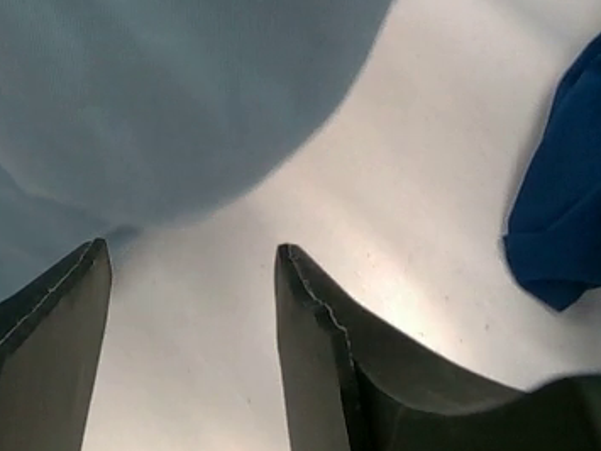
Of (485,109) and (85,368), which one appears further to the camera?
(485,109)

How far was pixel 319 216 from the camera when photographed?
0.465 m

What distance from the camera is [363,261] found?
0.457 metres

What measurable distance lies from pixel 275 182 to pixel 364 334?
0.380m

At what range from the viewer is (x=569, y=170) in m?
0.462

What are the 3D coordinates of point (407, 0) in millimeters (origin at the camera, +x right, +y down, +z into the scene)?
(88, -187, 557)

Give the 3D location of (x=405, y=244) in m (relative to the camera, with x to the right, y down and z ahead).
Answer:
(0.070, 0.013, 0.467)

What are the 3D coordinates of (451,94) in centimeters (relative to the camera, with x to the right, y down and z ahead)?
(11.5, -10.1, 52.3)

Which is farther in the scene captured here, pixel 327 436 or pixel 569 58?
pixel 569 58

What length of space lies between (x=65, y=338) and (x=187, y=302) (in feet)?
1.065

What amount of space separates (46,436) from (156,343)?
1.068 feet

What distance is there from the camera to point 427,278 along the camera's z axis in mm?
459

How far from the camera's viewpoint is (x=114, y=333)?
41.3 cm

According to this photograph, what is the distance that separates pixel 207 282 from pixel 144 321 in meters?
0.048

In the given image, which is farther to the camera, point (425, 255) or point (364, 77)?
point (364, 77)

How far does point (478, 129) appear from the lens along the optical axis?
1.682ft

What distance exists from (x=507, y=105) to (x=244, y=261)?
241 millimetres

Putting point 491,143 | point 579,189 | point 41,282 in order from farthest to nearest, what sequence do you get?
point 491,143 → point 579,189 → point 41,282

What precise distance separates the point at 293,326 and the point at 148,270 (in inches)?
12.92

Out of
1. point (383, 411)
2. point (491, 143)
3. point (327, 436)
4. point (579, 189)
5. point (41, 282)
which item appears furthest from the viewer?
point (491, 143)

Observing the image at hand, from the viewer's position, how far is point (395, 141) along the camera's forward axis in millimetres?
498

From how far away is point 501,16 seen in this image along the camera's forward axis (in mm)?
561

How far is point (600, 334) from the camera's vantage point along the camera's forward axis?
46.1 cm
